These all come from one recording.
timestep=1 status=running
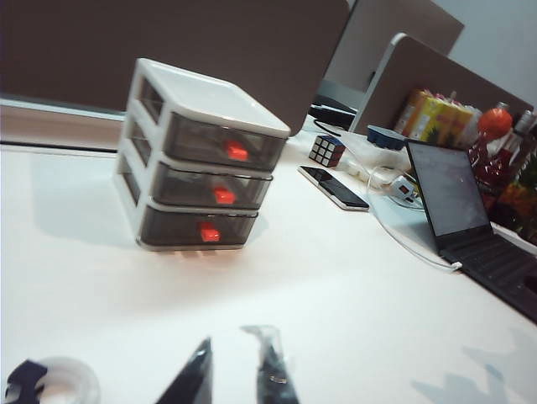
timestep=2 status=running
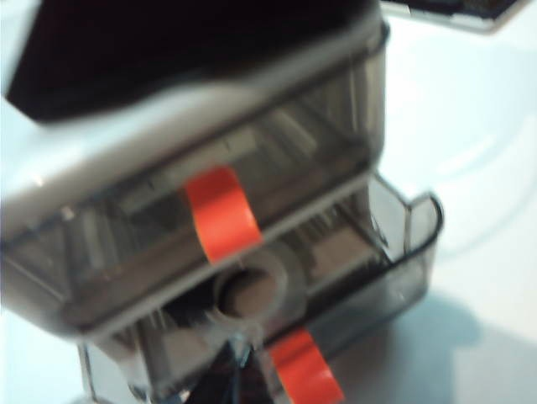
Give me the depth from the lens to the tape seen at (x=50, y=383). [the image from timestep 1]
24.8 cm
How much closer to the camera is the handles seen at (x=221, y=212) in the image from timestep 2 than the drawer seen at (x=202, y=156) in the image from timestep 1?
27.5 cm
